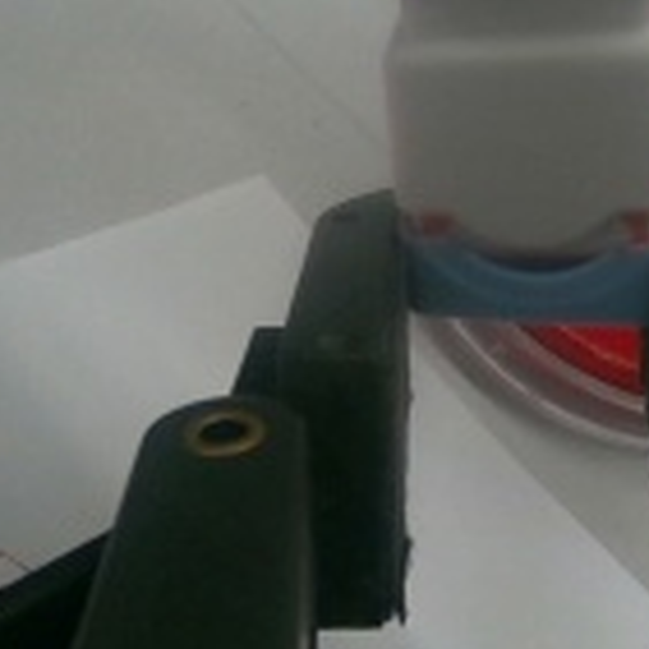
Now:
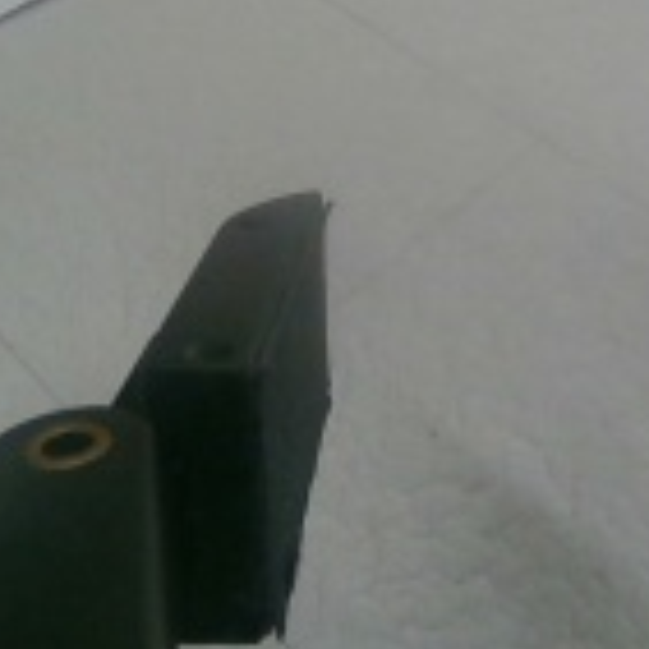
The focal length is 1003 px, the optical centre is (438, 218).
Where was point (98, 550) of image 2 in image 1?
on the gripper
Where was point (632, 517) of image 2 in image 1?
out of view
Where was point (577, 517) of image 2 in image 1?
out of view
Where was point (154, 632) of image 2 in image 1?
on the gripper
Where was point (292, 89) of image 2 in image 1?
out of view
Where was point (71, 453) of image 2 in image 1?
on the gripper
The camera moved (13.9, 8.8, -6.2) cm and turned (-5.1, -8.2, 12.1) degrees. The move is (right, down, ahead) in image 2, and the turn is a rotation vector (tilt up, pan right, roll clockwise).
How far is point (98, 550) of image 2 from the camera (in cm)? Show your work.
Same point in image 1: it moves with the camera, so can't triangulate
Estimated depth ≈ 5.8 cm
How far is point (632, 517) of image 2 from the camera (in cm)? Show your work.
Same point in image 1: out of view, so can't triangulate
Estimated depth ≈ 13.5 cm
